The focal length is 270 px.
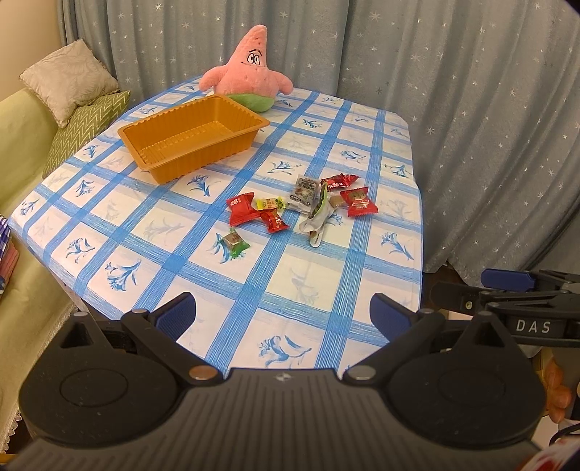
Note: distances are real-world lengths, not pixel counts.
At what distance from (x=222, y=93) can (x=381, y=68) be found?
1.867 ft

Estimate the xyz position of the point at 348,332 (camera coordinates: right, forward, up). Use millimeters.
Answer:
(81, 311, -127)

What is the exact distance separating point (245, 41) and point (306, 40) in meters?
0.28

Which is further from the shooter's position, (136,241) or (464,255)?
(464,255)

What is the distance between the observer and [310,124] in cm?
67.2

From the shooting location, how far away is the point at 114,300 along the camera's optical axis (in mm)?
306

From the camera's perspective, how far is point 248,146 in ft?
1.84

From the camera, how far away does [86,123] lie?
0.87 m

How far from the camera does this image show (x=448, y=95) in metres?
0.75

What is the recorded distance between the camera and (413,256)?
399 millimetres

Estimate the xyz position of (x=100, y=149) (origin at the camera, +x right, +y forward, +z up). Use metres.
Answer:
(-0.456, 0.541, 0.199)

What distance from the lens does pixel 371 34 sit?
0.71 meters

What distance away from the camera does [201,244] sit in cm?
38.6

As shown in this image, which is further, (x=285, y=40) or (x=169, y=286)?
(x=285, y=40)

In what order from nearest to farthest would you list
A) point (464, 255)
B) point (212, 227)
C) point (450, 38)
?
point (212, 227) → point (450, 38) → point (464, 255)

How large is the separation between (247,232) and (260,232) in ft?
0.07

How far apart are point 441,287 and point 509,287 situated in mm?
98

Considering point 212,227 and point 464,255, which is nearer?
point 212,227

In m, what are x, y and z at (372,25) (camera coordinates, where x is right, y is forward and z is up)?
(0.301, 0.682, 0.687)

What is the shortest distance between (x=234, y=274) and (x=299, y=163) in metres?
0.29

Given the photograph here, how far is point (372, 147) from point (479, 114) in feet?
1.85

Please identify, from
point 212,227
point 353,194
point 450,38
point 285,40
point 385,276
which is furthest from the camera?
point 285,40

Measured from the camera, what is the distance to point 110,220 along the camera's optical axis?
398mm
